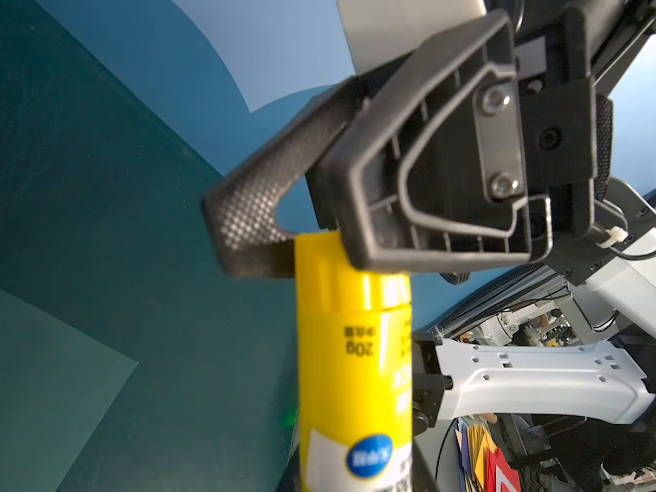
Looking through the camera, the spot at pixel (628,370) is about 11.1 inches away.
Measured in 3D, the distance from the spot at pixel (73,415) to the spot at pixel (490,468) is 24.8 inches.
Looking at the spot at pixel (490,468) and the spot at pixel (58,203), the one further back is the spot at pixel (490,468).
A string stretched from the spot at pixel (628,370) to the spot at pixel (107,326) would measure 18.7 inches.
